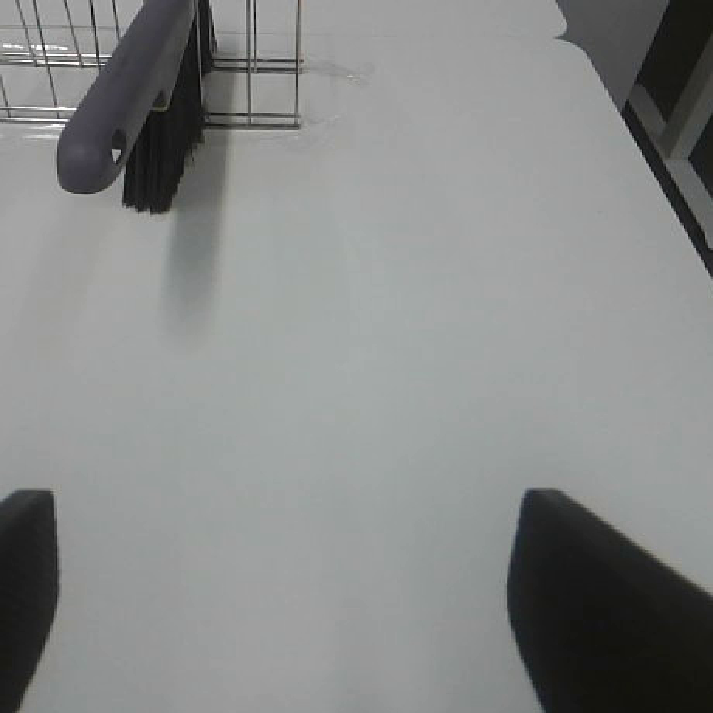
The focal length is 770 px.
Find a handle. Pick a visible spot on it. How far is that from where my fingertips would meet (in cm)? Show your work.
Where the fingertips would meet: at (286, 546), depth ≈ 12.0 cm
Handle: at (135, 84), depth ≈ 40.7 cm
Forward = object depth - fingertip depth = 40.7 - 12.0 = 28.7 cm
Right of the fingertips ≈ -7.8 cm
Down from the fingertips ≈ -16.7 cm
Straight-line distance = √(forward² + right² + down²) = √(28.7² + (-7.8)² + (-16.7)²) = 34.1 cm
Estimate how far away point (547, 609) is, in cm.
10.8
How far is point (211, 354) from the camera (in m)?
0.451
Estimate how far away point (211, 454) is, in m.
0.407
